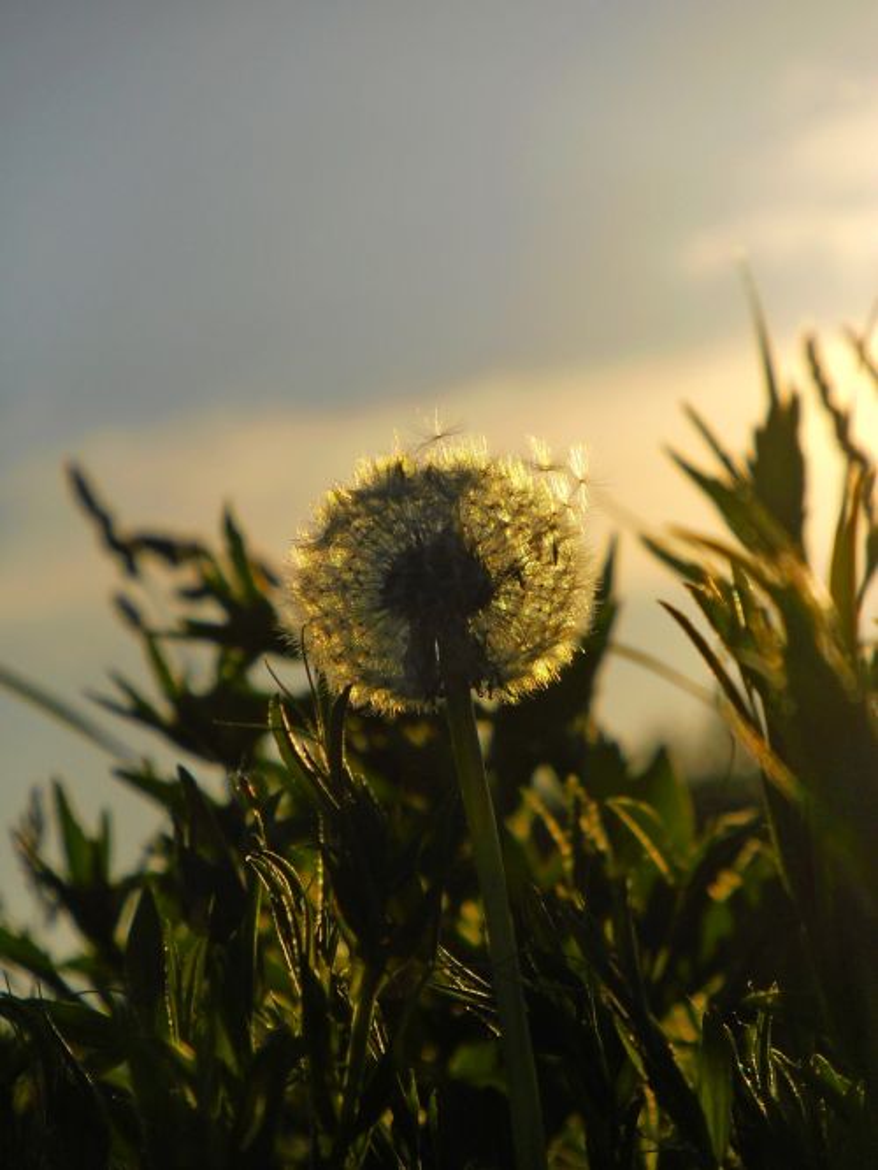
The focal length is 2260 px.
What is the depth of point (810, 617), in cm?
32.7
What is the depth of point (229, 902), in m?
0.340
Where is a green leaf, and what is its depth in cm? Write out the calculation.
Pixel: (780, 468)
Endpoints: (775, 394), (801, 554)
Size in the image = √((801 - 775)² + (554 - 394)²) = 162 px
Actual size ≈ 2.5 cm
Distance = focal length · actual size / size in the image = 2260 · 2.5 / 162 = 34.9 cm
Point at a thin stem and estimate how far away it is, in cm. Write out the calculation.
Pixel: (359, 1049)
Endpoints: (338, 1155), (371, 965)
Size in the image = √((371 - 338)² + (1155 - 965)²) = 193 px
Actual size ≈ 2.6 cm
Distance = focal length · actual size / size in the image = 2260 · 2.6 / 193 = 30.4 cm
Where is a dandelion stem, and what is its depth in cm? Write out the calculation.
Pixel: (499, 931)
Endpoints: (446, 671), (538, 1167)
Size in the image = √((538 - 446)² + (1167 - 671)²) = 504 px
Actual size ≈ 7.0 cm
Distance = focal length · actual size / size in the image = 2260 · 7.0 / 504 = 31.4 cm
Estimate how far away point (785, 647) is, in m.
0.330
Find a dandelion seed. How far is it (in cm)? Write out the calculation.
Pixel: (441, 578)
Endpoints: (287, 613), (582, 543)
Size in the image = √((582 - 287)² + (613 - 543)²) = 303 px
Actual size ≈ 4.9 cm
Distance = focal length · actual size / size in the image = 2260 · 4.9 / 303 = 36.5 cm
